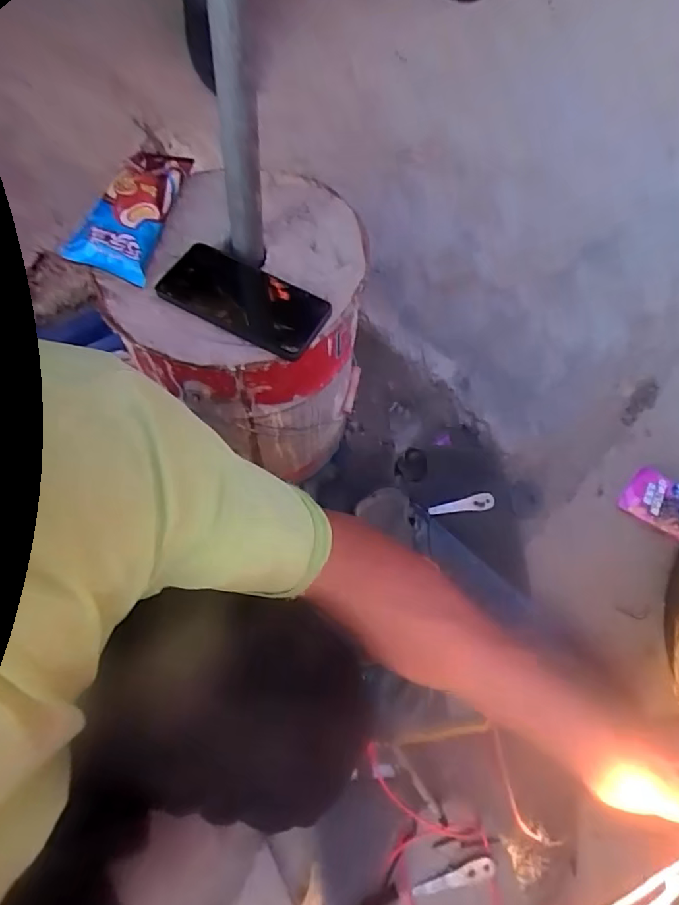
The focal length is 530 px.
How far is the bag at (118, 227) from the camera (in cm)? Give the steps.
Edge pixels: (149, 151), (100, 271)
True size across the view: about 13.8 cm
Size in the image = sqrt((149 - 100)^2 + (271 - 151)^2) = 130 px
Depth = focal length * true size / size in the image = 530 * 13.8 / 130 = 56.3 cm
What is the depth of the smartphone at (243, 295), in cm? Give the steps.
Edge pixels: (172, 266), (317, 336)
True size across the view: about 15.9 cm
Size in the image = sqrt((317 - 172)^2 + (336 - 266)^2) = 161 px
Depth = focal length * true size / size in the image = 530 * 15.9 / 161 = 52.3 cm
